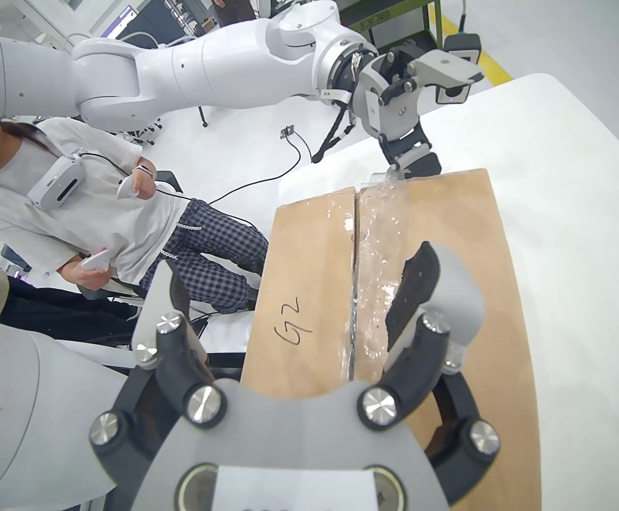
Can you tell me which is farther away, point [185, 234] or point [280, 290]? point [185, 234]
Which is the more faraway one, point [433, 245] or point [105, 337]? point [105, 337]
Quick check: how far is point [190, 138] from point [105, 337] in inches? Just the number. 86.7
I want to know how far point [285, 337] is from the camera. Report lengths in inches. Just the number. 9.1
Depth-wise, how much farther is point [190, 138] than point [463, 52] in inches? Just the number. 93.1
